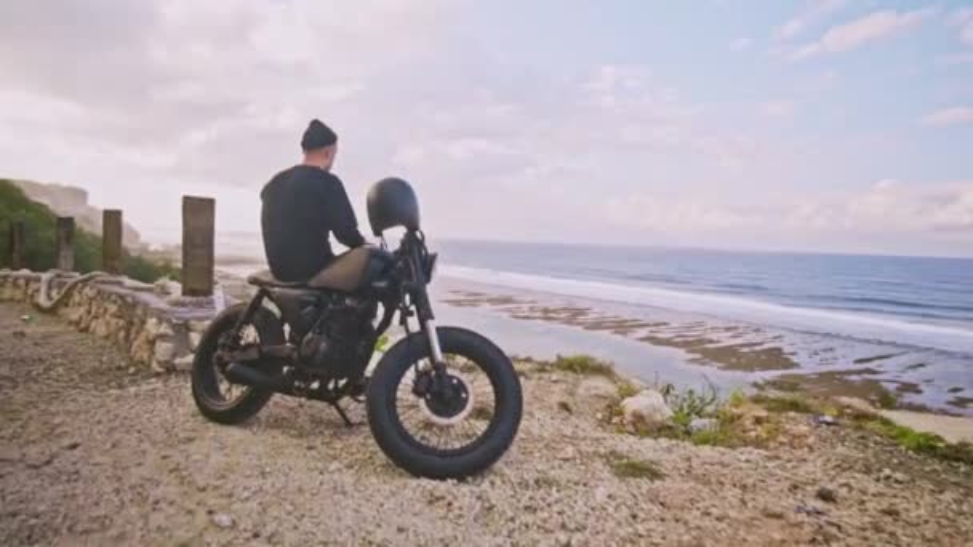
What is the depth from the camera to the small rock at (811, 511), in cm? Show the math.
Edges: (795, 508), (826, 512)
True size parallel to the image plane ~ 20.7 cm
Apparent size = sqrt((826 - 795)**2 + (512 - 508)**2) = 31 px
Focal length ~ 630 px
Depth = focal length * true size / apparent size = 630 * 20.7 / 31 = 420.7 cm
